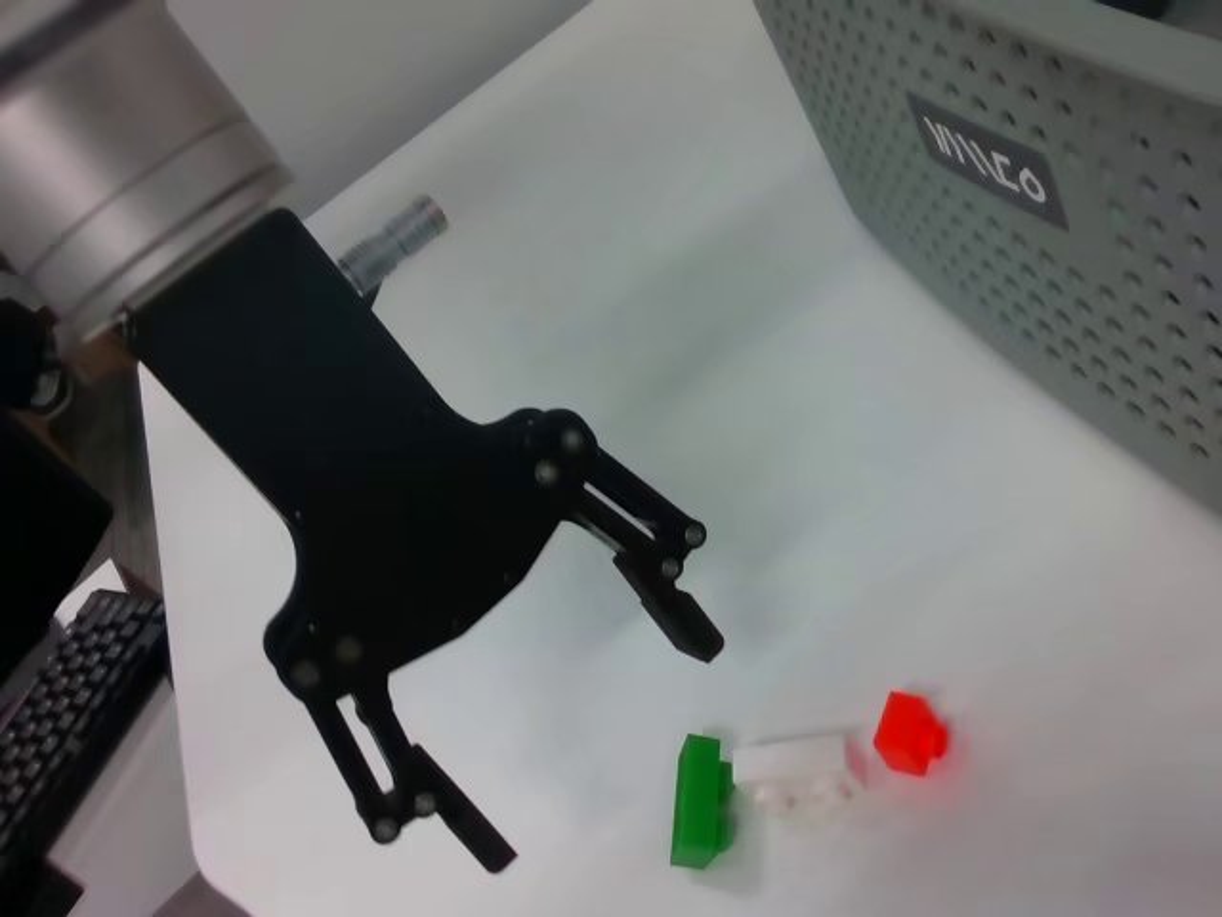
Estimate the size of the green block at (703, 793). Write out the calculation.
Physical size ≈ 3.4 cm
Opposite edges: (698, 868), (707, 735)
Apparent size = √((707 − 698)² + (868 − 735)²) = 133 px
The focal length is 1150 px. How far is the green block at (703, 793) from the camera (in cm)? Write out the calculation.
Distance = focal length × physical size / apparent size = 1150 × 3.4 / 133 = 29.4 cm
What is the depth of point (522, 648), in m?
0.391
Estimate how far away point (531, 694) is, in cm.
37.7
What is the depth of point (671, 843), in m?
0.320
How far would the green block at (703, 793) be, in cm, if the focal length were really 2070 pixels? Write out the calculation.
Distance = focal length × physical size / apparent size = 2070 × 3.4 / 133 = 52.9 cm
